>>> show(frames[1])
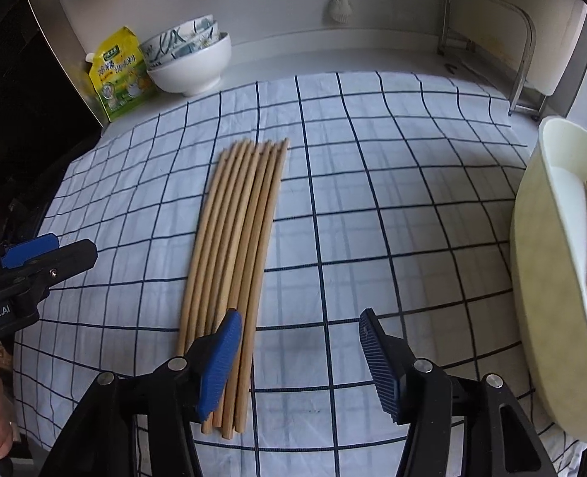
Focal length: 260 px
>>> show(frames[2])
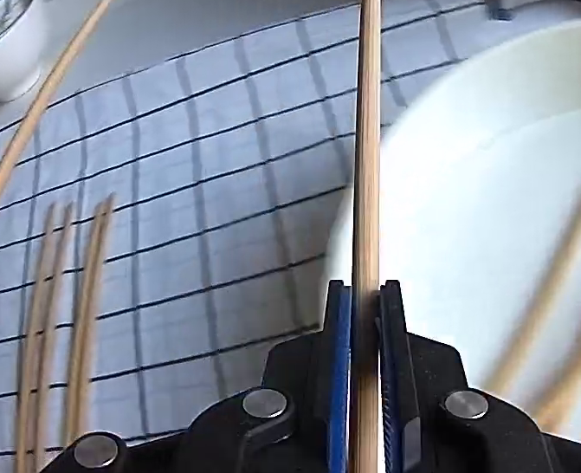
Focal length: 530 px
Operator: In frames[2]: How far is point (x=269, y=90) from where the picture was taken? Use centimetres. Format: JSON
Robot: {"result_cm": 36.8}
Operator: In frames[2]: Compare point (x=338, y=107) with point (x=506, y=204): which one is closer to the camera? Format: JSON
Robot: {"result": "point (x=506, y=204)"}
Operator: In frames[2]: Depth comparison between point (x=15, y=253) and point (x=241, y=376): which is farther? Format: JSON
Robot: {"result": "point (x=15, y=253)"}
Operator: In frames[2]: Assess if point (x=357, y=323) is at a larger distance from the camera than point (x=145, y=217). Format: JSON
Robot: {"result": false}
